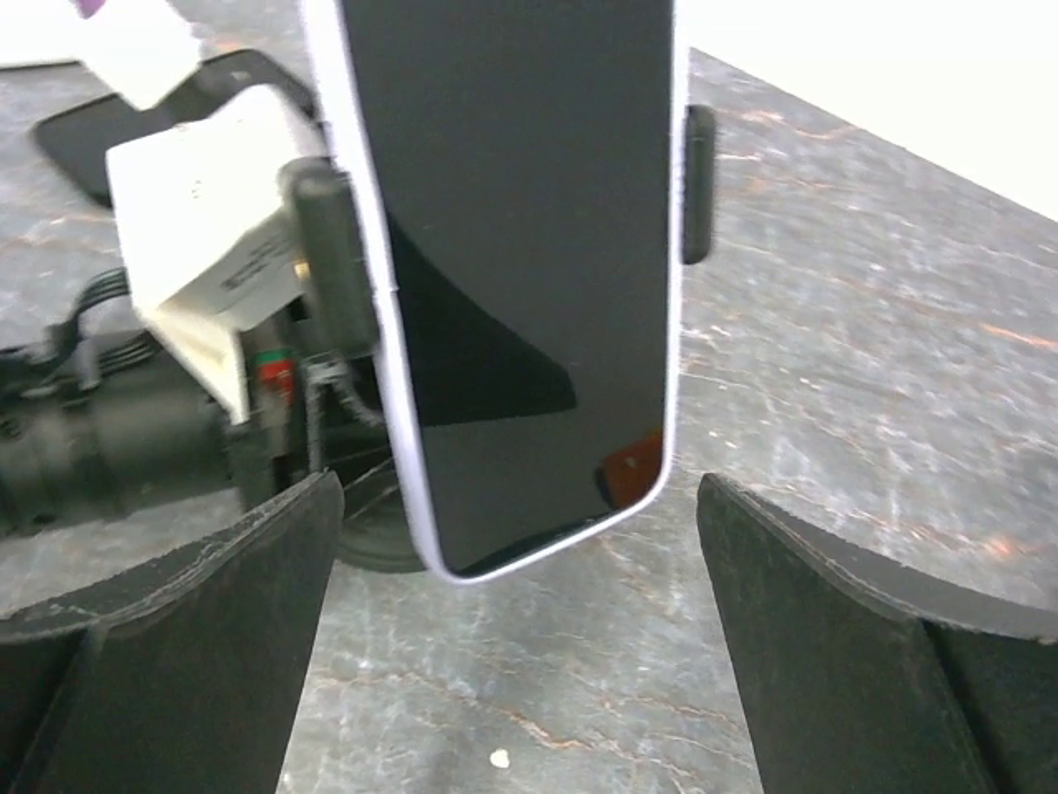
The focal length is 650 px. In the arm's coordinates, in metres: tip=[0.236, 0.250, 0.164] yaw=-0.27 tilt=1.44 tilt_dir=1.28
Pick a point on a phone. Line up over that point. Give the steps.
Phone: at (505, 133)
Where the gripper would land: (515, 496)
Error right in the image: about -0.013 m
Error up in the image: about 0.038 m
Image right, in the arm's axes = (cos(yaw), sin(yaw)) = (cos(-0.27), sin(-0.27)) = (0.964, -0.267)
Image up, in the arm's axes = (-sin(yaw), cos(yaw)) = (0.267, 0.964)
Move = error right * image right + error up * image up = -0.013 * (0.964, -0.267) + 0.038 * (0.267, 0.964) = (-0.002, 0.040) m
Goal = tip + move = (0.236, 0.250) + (-0.002, 0.040) = (0.234, 0.290) m
Length of the move = sqrt((-0.002)^2 + 0.040^2) = 0.040 m
Lined up before the move (within 0.02 m)? 0.040 >= 0.02, so no
